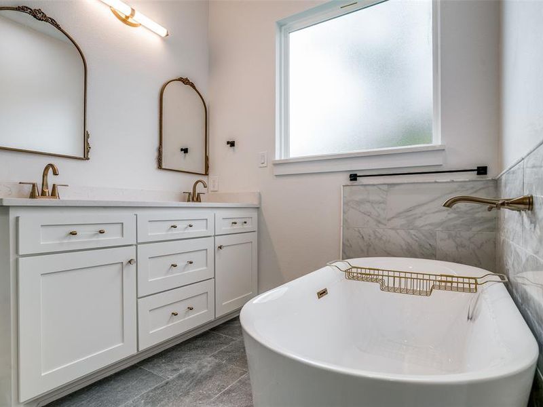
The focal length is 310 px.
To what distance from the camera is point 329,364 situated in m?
0.57

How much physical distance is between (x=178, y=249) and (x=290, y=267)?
90cm

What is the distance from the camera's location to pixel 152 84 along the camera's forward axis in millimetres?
2160

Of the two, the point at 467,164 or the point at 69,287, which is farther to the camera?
the point at 467,164

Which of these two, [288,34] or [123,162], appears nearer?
[123,162]

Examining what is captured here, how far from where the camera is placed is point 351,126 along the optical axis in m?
2.16

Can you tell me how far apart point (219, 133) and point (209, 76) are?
0.51m

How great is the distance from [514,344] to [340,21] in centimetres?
220

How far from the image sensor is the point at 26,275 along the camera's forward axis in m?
1.10

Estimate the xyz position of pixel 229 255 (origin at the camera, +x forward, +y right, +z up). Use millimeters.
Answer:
(2078, -280, -347)

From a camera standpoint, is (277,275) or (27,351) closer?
(27,351)

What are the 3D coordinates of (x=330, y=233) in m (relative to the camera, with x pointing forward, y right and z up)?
(2.13, 0.39, -0.20)

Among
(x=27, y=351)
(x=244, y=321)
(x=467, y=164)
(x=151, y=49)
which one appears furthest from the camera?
(x=151, y=49)

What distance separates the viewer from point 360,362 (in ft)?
4.21

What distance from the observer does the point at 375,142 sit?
2074 millimetres

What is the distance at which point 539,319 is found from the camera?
797 millimetres

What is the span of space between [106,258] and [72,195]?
57 centimetres

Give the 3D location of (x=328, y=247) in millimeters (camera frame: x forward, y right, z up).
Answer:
(2136, 383, -297)

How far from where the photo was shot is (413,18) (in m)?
1.95

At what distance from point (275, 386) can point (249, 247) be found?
165cm

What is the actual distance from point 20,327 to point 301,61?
2279 millimetres

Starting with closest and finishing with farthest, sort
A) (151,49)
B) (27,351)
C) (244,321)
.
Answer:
1. (244,321)
2. (27,351)
3. (151,49)

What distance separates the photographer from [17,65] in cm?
149
